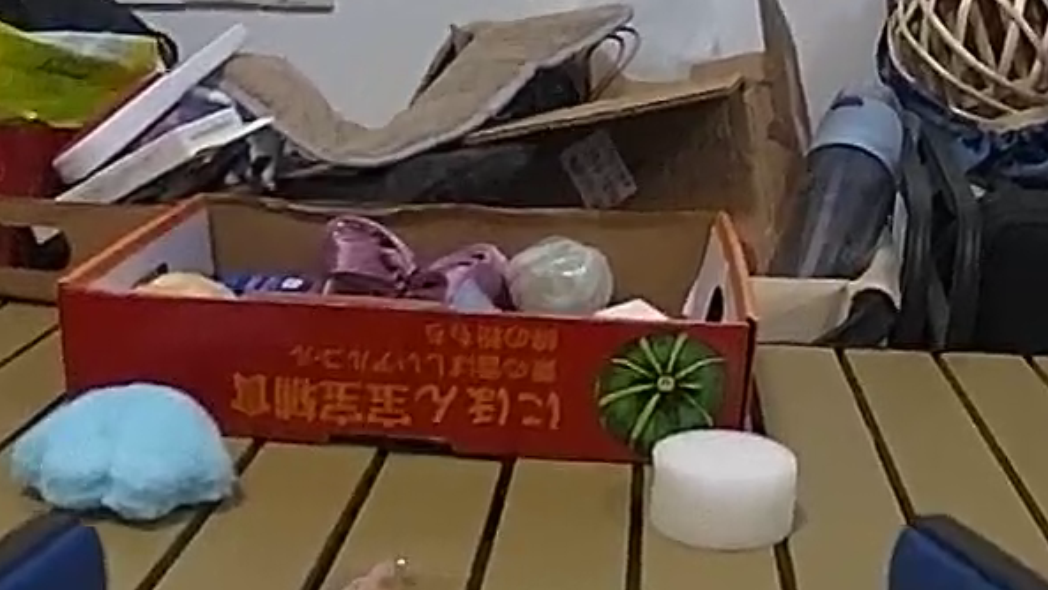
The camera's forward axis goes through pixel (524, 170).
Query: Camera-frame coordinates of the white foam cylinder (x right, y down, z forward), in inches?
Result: [3.4, 4.0, 19.3]
